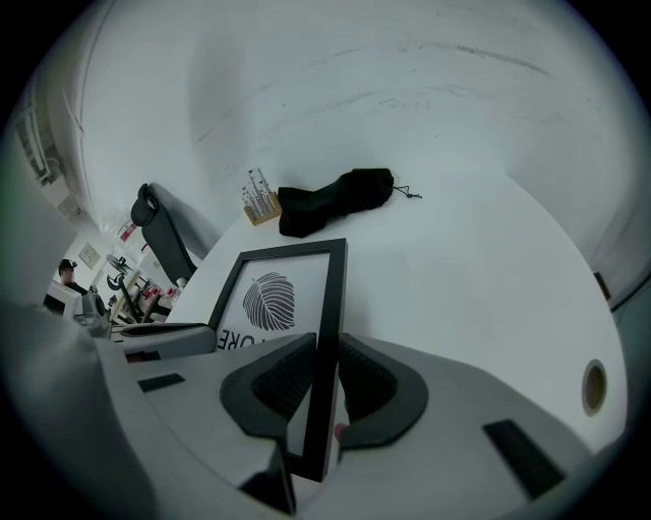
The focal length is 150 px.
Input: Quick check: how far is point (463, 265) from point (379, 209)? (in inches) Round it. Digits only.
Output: 7
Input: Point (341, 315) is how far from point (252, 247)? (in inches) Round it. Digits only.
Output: 12
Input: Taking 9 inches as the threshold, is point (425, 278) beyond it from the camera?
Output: nope
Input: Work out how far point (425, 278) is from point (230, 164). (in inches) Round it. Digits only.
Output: 23
